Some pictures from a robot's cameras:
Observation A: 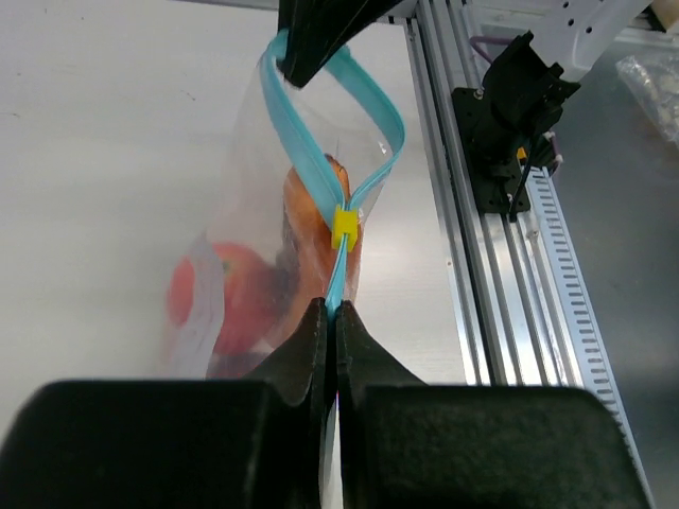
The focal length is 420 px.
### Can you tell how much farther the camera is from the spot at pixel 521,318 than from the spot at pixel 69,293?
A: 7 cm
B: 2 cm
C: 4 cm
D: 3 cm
A

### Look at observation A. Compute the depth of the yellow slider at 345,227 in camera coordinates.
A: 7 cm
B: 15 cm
B

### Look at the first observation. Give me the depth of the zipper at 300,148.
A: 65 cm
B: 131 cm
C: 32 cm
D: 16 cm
D

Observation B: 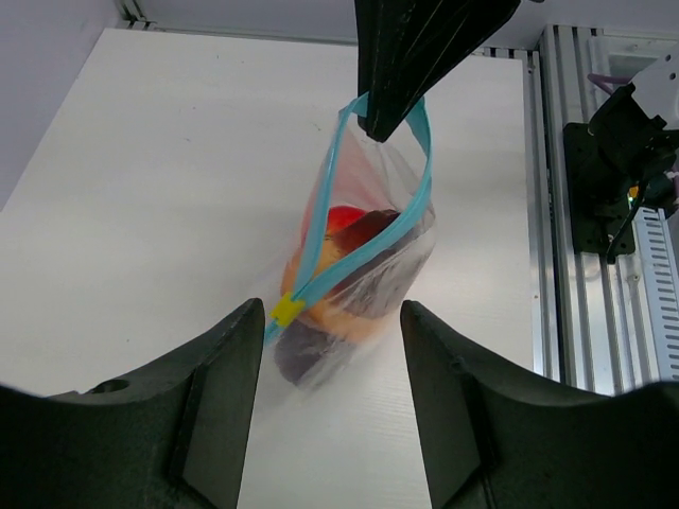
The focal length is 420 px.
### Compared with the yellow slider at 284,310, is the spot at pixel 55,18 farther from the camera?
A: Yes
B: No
A

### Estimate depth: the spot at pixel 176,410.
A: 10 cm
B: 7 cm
B

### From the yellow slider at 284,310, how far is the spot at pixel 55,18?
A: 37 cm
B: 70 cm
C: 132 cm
B

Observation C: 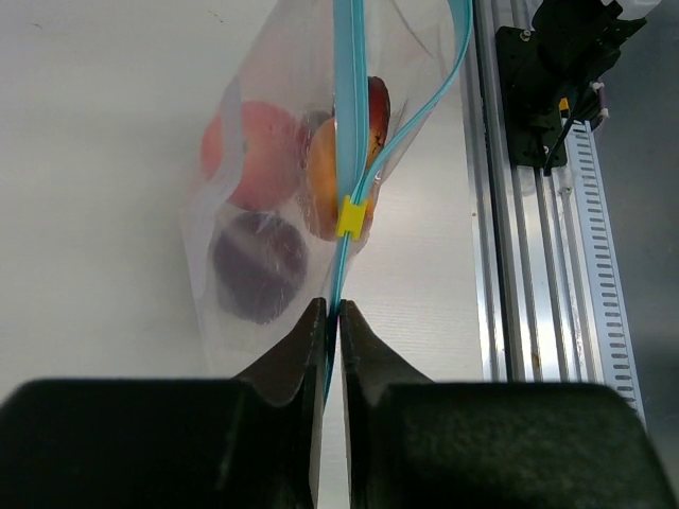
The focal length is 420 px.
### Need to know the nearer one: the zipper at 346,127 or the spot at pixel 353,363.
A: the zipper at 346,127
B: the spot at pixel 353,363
B

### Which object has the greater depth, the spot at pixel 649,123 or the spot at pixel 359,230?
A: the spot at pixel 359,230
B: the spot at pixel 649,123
B

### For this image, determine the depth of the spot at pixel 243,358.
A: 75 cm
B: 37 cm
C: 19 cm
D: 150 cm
B

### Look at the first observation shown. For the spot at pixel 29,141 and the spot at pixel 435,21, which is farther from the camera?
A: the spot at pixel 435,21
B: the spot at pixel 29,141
A

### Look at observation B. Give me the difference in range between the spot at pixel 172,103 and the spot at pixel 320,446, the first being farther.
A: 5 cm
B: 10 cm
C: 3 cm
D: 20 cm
D

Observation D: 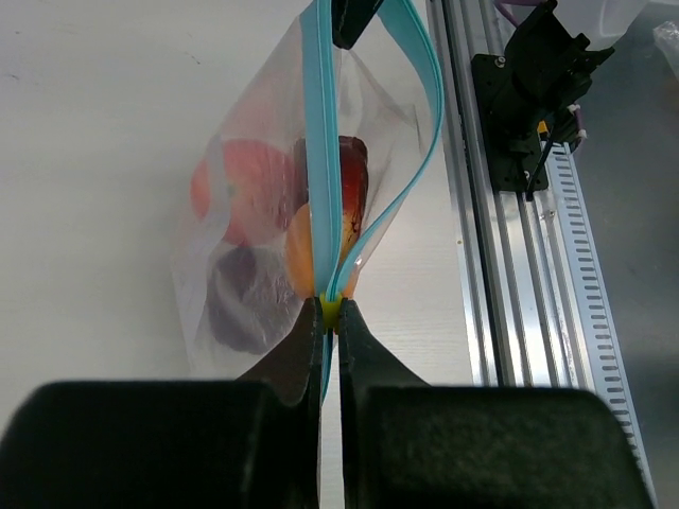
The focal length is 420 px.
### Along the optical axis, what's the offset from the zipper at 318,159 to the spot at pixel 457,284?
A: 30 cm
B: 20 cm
A

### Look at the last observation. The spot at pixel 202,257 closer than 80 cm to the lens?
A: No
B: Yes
B

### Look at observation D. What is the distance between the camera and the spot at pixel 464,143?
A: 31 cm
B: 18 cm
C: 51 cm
C

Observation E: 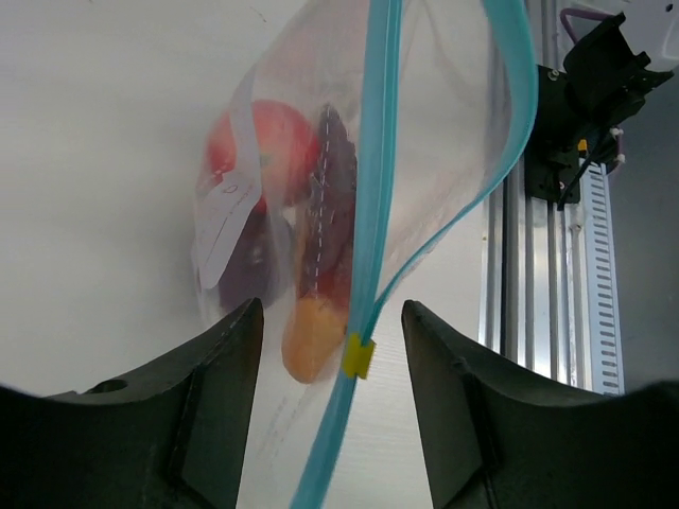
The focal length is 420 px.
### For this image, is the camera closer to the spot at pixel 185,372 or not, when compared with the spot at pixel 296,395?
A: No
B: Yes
B

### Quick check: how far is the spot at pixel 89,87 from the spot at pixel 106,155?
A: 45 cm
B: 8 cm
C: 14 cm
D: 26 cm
B

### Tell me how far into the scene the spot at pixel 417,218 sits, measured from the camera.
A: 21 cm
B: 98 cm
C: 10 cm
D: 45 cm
D

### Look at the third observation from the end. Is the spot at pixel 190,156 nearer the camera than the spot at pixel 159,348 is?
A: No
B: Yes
A

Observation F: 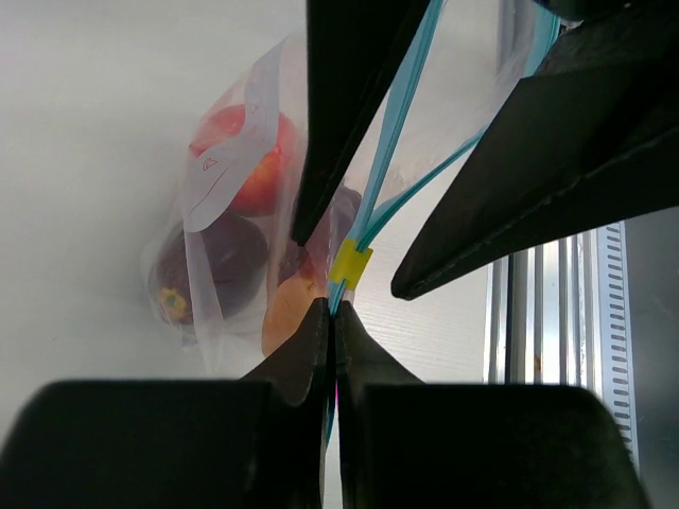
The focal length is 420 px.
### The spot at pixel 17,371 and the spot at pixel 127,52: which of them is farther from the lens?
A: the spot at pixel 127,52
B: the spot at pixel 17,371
A

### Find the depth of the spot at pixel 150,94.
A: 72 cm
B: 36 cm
B

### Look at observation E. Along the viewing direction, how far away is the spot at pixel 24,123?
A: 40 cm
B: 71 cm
A

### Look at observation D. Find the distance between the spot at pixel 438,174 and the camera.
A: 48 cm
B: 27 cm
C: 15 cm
A

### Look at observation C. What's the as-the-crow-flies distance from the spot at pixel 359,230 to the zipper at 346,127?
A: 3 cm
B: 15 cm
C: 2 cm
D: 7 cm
A

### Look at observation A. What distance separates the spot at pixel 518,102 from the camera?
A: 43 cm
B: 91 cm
A

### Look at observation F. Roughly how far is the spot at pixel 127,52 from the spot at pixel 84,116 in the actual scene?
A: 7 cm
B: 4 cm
A

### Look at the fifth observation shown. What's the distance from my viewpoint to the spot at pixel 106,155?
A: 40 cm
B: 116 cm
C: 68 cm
A

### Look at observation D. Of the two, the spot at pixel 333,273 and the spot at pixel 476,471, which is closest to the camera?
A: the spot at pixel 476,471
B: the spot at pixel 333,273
A

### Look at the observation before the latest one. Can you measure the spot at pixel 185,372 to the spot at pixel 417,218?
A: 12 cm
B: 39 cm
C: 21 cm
B

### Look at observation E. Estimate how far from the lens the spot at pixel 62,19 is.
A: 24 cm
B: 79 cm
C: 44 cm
C

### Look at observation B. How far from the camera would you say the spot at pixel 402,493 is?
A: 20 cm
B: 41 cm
B

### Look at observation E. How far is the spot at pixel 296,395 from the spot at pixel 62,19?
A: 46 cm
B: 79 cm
A

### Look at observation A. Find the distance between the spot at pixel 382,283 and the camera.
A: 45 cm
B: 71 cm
A

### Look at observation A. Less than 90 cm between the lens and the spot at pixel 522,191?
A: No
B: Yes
B

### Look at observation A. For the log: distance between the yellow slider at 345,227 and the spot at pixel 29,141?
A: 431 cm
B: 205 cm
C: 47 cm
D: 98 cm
C

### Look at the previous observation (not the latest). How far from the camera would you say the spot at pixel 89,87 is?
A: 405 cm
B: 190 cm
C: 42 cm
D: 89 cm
C

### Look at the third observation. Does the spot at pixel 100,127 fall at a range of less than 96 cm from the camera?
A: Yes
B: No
A

